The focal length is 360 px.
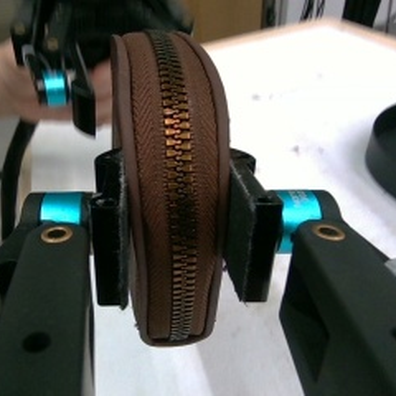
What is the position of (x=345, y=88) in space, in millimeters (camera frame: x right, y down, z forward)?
(173, -131, 457)

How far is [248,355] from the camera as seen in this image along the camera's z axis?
0.688ft

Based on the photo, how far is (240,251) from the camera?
0.093m

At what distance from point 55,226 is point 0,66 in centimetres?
26.1

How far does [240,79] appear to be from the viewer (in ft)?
1.630

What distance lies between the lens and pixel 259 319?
0.227 meters

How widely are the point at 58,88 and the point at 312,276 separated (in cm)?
14.2

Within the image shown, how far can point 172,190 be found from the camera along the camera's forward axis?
0.306 feet

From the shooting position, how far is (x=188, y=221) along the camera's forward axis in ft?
0.317

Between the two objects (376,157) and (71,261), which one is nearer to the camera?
(71,261)

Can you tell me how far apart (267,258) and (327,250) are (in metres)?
0.018

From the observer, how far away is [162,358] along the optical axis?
0.208 meters

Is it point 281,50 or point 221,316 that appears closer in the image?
point 221,316

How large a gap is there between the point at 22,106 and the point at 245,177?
0.864 feet

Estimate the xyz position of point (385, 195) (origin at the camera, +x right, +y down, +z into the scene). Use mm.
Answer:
(146, -2, 308)

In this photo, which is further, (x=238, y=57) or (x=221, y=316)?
(x=238, y=57)

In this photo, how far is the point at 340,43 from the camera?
0.573m
